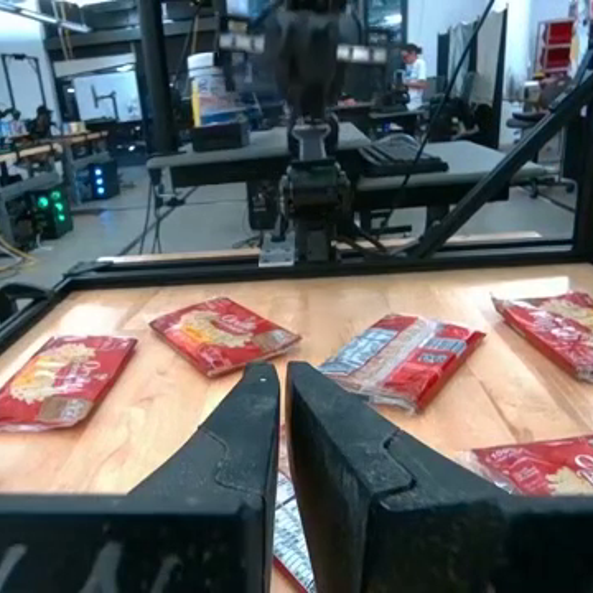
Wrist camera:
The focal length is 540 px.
Question: If the gripper moves 50 cm in the direction it points, is it still short of the red bag located at (51, 394), or not? True or false?
Answer: False.

Question: Give the horizontal offset in the image from the fingertips to the red bag located at (51, 394). (Unit: cm)
Answer: 17.4 cm left.

